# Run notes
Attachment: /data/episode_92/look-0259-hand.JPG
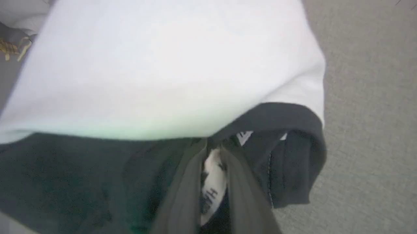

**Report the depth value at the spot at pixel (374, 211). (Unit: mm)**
97 mm

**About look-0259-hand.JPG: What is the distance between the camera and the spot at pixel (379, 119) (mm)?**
113 mm

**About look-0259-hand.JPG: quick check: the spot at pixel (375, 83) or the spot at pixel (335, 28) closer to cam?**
the spot at pixel (375, 83)

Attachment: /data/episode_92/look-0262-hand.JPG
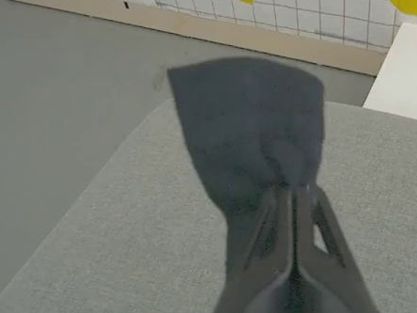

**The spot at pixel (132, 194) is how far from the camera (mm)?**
368 mm

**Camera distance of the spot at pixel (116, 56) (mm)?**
1104 mm

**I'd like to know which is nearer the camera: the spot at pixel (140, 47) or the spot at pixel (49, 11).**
the spot at pixel (140, 47)

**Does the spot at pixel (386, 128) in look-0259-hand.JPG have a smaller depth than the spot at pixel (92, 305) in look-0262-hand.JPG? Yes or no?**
yes

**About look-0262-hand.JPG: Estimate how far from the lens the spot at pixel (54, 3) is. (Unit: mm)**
1206 mm

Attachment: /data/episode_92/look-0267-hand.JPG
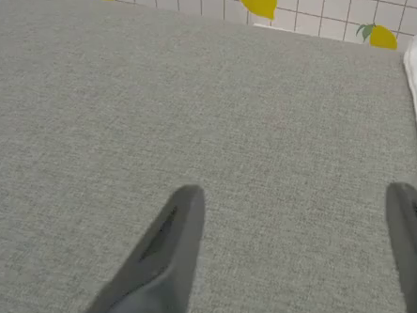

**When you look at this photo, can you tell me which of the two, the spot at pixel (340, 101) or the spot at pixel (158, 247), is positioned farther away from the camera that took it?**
the spot at pixel (340, 101)

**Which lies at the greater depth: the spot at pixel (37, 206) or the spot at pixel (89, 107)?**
the spot at pixel (89, 107)

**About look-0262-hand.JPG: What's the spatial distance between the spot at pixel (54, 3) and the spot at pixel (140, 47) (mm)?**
265 mm

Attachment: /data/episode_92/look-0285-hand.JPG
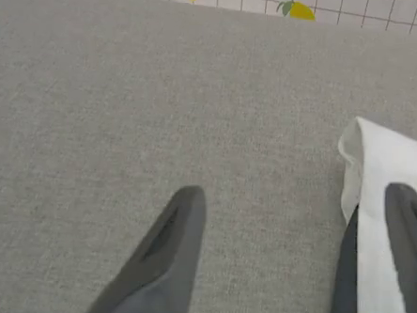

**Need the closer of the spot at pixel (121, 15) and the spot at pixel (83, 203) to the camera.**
the spot at pixel (83, 203)

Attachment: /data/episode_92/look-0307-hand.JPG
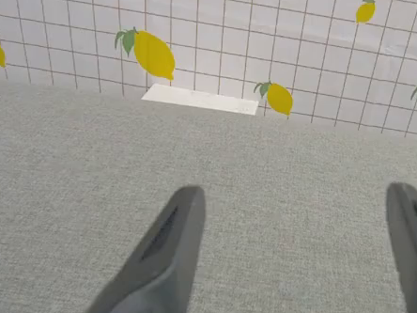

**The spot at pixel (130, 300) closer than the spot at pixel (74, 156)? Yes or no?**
yes

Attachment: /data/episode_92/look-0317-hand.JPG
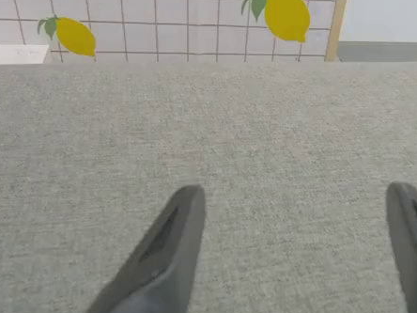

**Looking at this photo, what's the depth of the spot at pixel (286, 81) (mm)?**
257 mm

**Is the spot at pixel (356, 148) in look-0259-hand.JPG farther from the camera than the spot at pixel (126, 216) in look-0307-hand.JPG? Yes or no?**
no

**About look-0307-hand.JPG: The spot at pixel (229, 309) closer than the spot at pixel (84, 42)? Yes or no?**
yes

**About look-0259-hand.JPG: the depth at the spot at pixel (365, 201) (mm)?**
100 mm

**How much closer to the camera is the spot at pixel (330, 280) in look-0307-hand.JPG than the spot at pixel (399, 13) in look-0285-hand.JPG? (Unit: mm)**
579 mm

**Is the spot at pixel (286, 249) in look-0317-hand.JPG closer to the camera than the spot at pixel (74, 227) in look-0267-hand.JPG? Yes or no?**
yes

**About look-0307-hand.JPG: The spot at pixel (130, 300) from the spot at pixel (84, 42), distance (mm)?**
873 mm

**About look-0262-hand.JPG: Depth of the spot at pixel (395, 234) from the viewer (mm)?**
289 mm

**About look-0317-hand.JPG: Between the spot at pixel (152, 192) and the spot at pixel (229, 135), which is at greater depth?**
the spot at pixel (229, 135)

